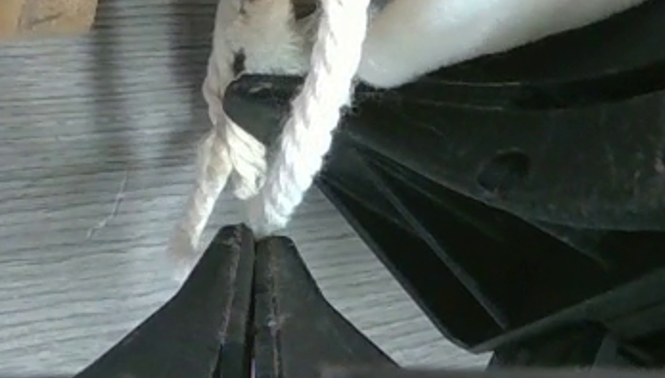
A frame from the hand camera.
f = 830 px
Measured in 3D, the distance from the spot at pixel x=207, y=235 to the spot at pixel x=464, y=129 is 0.099 metres.
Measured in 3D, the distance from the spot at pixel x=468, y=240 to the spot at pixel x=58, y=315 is 0.109 metres.
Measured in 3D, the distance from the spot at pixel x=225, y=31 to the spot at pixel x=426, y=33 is 0.076 metres.
